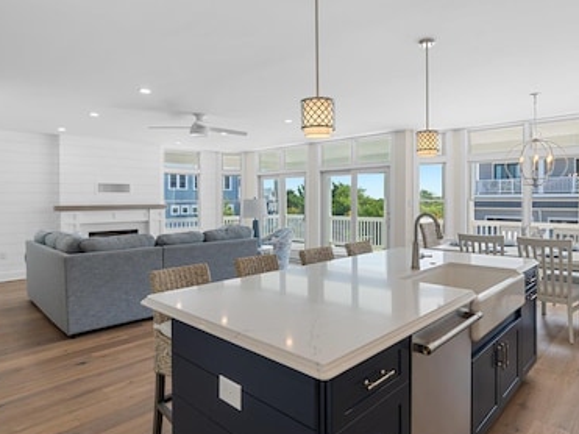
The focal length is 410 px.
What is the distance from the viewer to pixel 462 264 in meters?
2.63

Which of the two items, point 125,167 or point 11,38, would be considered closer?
point 11,38

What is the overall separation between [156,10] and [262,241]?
5.31 metres

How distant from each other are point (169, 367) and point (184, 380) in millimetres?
695

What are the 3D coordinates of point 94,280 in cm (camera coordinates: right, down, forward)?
(-189, 60, 426)

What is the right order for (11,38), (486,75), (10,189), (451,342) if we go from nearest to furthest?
(451,342) < (11,38) < (486,75) < (10,189)

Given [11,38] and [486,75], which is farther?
[486,75]

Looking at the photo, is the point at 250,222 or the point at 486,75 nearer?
the point at 486,75

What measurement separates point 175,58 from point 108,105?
2.19 meters

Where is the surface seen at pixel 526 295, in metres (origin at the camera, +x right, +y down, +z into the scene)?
(1.58, 0.52, 2.57)

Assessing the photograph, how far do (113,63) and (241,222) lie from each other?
6356 millimetres

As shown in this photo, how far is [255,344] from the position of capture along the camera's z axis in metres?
1.31

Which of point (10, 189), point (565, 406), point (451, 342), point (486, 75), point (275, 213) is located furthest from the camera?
point (275, 213)

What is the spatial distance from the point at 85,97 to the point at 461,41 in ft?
13.6

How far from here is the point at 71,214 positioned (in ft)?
24.4

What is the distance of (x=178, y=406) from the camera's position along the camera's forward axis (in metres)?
1.76

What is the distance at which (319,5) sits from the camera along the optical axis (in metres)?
2.44

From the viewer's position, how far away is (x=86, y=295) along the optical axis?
422 centimetres

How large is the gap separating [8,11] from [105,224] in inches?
221

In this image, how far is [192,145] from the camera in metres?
8.98

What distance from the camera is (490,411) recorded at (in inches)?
86.6

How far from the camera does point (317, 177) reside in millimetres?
8379

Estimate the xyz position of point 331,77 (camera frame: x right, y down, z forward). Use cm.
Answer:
(43, -138, 386)
